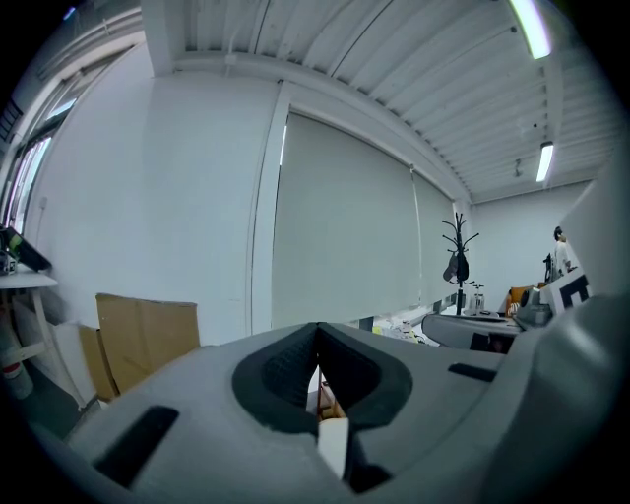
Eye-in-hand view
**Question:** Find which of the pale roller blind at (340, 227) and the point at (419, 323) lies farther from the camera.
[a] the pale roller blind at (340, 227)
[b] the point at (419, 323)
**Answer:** [b]

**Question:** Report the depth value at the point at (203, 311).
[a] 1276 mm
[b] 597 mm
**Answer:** [b]

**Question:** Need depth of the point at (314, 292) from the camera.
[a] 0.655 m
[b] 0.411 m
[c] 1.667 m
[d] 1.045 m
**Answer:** [d]

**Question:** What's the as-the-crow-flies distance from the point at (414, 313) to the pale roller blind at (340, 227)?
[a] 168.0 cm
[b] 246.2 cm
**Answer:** [a]

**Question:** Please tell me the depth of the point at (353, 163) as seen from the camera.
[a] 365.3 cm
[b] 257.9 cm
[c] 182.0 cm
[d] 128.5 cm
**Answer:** [d]

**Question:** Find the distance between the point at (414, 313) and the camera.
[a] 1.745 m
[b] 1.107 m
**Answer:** [a]

